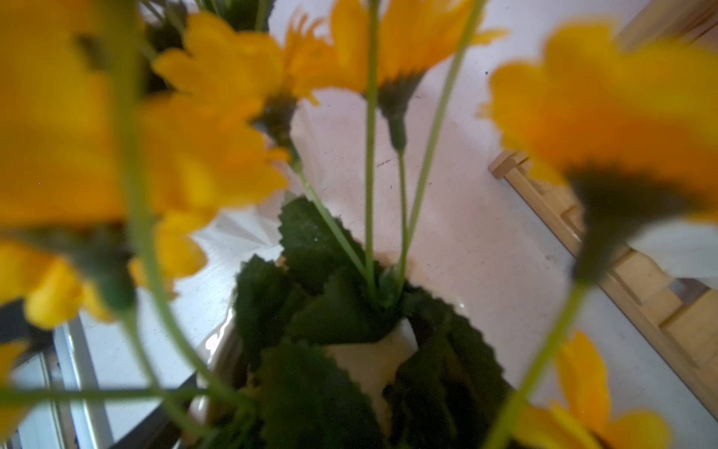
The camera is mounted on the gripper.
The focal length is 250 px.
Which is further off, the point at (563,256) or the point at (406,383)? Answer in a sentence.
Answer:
Of the point at (563,256) and the point at (406,383), the one sitting further away is the point at (563,256).
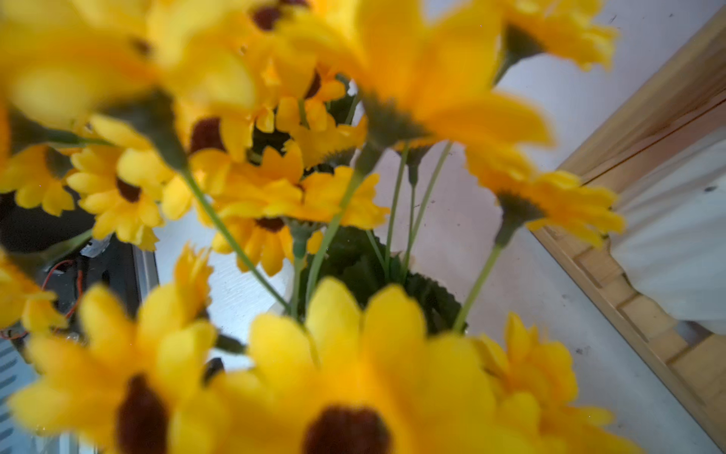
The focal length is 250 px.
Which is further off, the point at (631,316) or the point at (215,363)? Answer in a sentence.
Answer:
Of the point at (631,316) and the point at (215,363), the one sitting further away is the point at (631,316).
